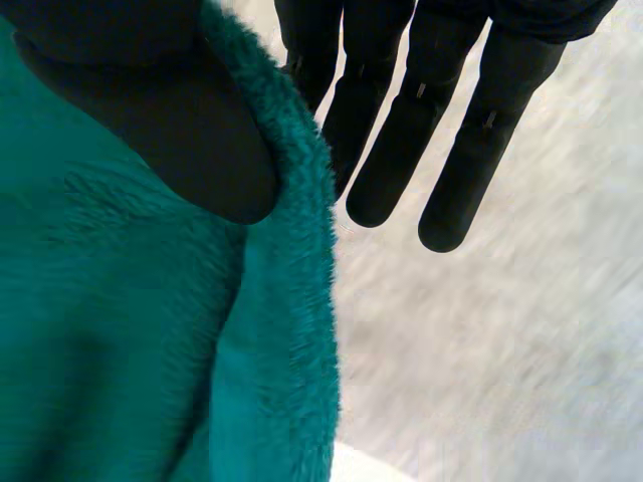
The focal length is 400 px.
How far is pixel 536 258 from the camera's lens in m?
0.542

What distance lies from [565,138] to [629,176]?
99mm

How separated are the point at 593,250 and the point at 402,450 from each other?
384mm

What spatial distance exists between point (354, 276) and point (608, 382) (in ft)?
1.238

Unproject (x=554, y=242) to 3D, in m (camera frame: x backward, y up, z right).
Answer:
(-0.540, -0.007, 0.324)

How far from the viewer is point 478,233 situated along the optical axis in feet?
1.793

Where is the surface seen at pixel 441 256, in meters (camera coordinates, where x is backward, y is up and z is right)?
(-0.551, -0.026, 0.172)

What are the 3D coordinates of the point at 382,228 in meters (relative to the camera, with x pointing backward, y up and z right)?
(-0.555, 0.013, 0.090)

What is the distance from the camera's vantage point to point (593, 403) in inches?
21.29

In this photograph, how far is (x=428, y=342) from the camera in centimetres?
55.4

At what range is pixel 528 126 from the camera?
540 millimetres

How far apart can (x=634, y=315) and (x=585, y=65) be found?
0.348 meters

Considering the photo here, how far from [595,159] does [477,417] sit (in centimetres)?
39.1

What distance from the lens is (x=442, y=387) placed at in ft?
1.817

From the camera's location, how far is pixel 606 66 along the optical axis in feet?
1.745

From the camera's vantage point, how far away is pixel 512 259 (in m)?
0.544

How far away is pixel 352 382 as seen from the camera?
56.1 centimetres

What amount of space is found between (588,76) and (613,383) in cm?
42.1
